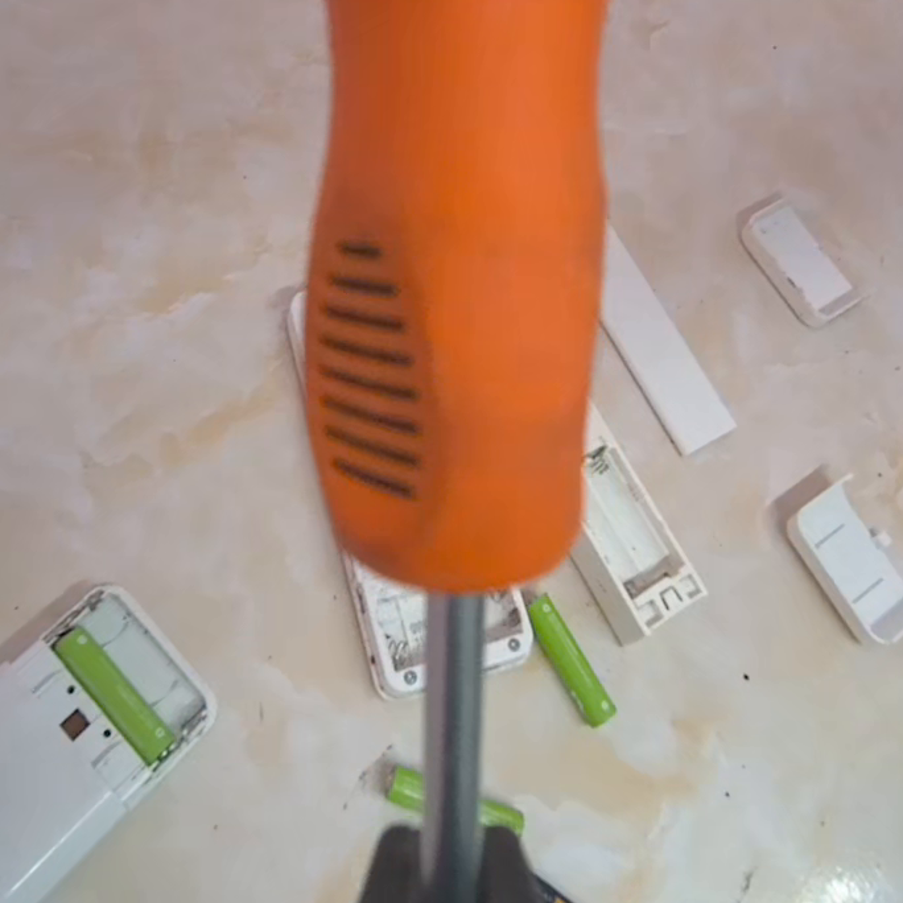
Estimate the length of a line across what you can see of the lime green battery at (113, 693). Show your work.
True size ≈ 4.4 cm
Opposite edges: (64, 635), (165, 755)
Size in the image = √((165 - 64)² + (755 - 635)²) = 157 px
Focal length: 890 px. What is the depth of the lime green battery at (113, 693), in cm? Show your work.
Depth = focal length · true size / size in the image = 890 · 4.4 / 157 = 24.9 cm
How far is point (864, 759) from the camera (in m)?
0.32
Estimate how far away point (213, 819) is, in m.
0.26
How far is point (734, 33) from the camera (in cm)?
46.3
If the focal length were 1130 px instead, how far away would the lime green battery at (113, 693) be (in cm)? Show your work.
Depth = focal length · true size / size in the image = 1130 · 4.4 / 157 = 31.7 cm
